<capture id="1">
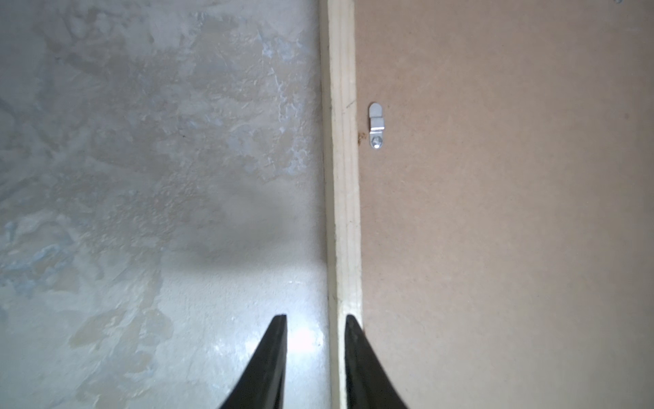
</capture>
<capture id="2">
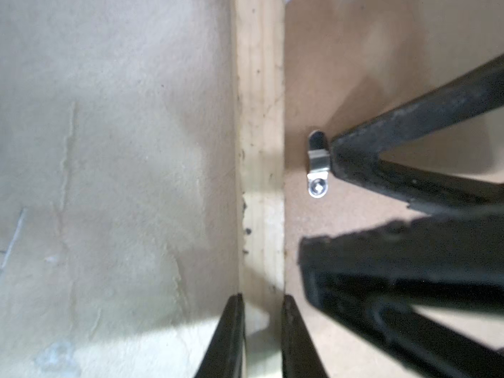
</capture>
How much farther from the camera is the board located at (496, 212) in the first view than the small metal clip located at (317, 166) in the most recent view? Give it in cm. 5.7 cm
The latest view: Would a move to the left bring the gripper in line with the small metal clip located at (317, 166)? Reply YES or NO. NO
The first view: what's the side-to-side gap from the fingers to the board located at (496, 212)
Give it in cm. 12.3 cm to the right
